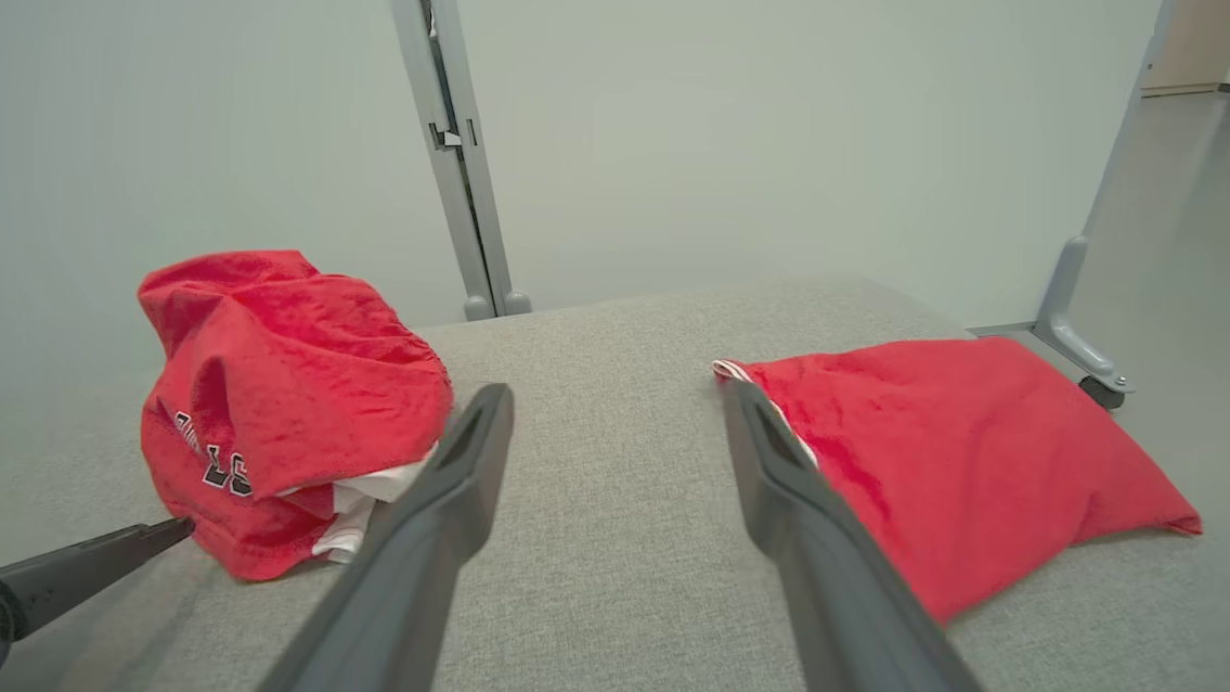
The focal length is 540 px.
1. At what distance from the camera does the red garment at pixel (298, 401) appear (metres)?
Estimated at 0.267m.
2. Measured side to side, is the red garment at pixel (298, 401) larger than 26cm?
nope
